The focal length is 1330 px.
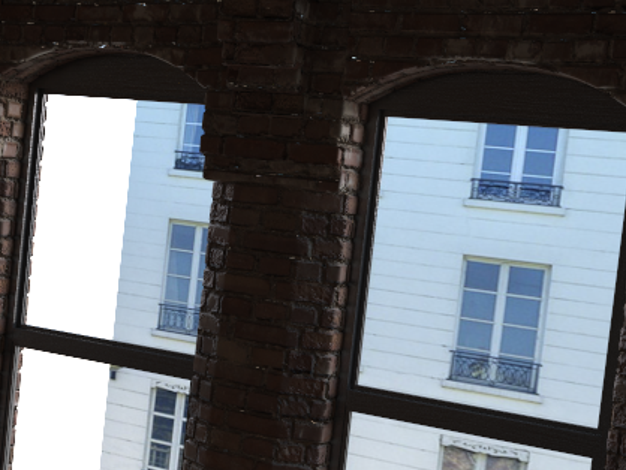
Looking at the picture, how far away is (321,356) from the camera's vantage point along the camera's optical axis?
4.48m

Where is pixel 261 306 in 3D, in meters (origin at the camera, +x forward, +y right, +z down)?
(4.51, -0.18, 0.24)

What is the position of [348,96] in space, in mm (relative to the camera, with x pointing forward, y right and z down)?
(4354, 111, -450)

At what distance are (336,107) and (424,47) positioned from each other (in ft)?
1.14

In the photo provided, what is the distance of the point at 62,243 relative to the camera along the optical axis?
5134mm

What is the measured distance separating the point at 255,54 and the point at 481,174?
0.83 meters

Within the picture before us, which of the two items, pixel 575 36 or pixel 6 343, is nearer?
pixel 575 36

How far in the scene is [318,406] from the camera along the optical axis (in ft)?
14.7

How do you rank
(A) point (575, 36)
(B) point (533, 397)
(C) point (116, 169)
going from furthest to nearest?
(C) point (116, 169), (B) point (533, 397), (A) point (575, 36)

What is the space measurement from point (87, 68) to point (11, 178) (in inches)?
21.2

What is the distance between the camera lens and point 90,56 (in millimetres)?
5047

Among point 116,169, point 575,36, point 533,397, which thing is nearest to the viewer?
point 575,36

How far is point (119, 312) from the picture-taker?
5.00m

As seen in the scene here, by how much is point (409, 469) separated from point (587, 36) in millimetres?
1508

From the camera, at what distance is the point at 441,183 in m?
4.45

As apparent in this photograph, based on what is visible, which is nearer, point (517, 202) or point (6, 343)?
point (517, 202)

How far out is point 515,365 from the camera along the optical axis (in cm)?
432

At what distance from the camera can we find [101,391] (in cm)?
500

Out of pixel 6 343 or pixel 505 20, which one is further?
pixel 6 343

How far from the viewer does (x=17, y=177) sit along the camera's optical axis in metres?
5.17

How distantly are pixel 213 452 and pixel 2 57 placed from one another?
171 cm

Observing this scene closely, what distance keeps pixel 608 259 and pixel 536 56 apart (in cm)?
67

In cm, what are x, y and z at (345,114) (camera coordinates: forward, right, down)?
(437, 10, -39)
